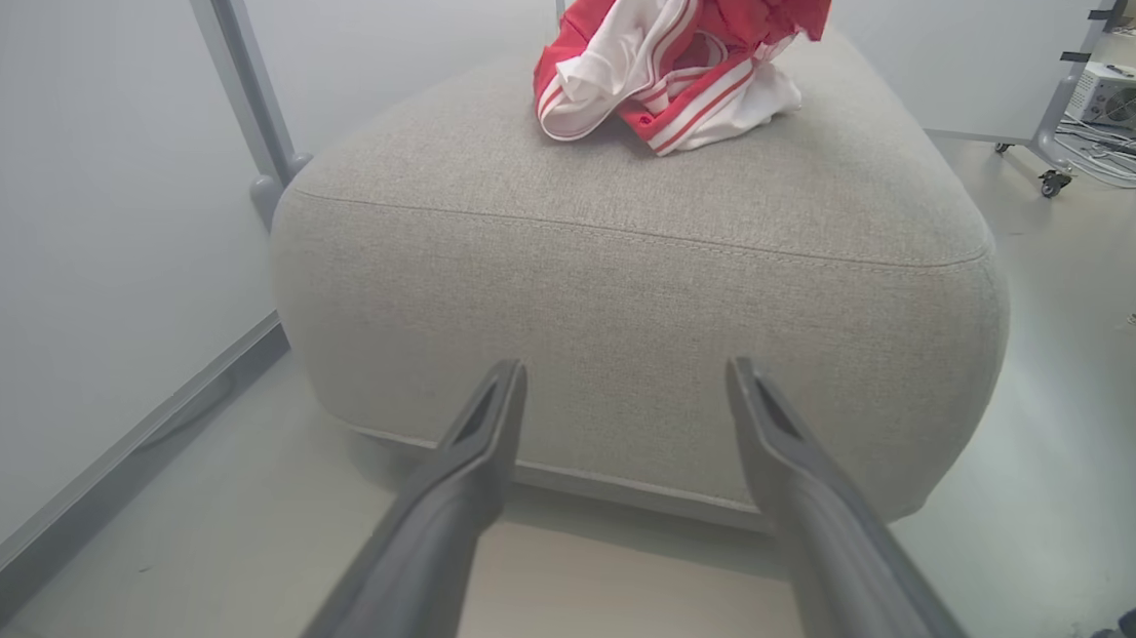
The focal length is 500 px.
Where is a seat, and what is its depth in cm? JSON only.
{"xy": [636, 284], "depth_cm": 31.4}
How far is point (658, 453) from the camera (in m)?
0.384
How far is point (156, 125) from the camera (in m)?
0.483
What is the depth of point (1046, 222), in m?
1.108
